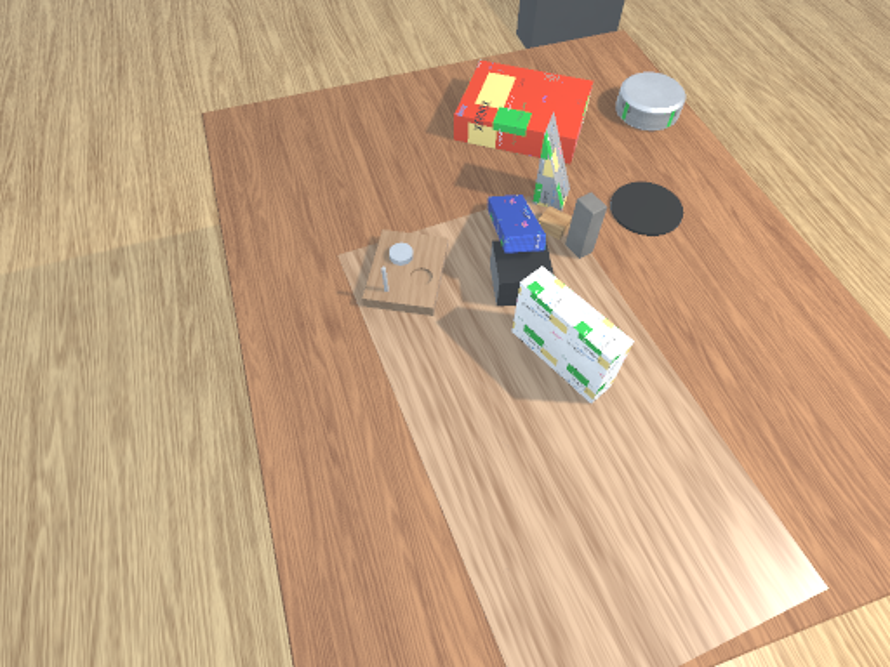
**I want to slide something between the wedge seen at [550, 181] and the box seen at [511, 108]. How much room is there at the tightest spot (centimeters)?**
about 4 cm

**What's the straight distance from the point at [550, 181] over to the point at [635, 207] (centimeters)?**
about 11 cm

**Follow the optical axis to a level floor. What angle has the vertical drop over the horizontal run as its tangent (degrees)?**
about 58°

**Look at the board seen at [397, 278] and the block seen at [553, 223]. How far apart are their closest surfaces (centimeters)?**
about 11 cm

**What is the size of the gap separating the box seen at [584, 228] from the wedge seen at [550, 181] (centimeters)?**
about 5 cm

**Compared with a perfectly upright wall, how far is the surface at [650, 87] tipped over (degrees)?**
about 90°

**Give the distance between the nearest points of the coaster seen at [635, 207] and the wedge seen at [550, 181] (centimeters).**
about 5 cm

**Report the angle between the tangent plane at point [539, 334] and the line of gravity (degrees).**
about 0°

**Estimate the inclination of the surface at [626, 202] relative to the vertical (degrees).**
about 90°

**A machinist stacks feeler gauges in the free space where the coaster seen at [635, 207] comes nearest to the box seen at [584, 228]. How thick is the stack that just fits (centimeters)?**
about 6 cm

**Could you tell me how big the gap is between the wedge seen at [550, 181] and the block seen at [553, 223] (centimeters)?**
about 1 cm

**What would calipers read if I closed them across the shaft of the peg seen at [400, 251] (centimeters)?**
about 3 cm

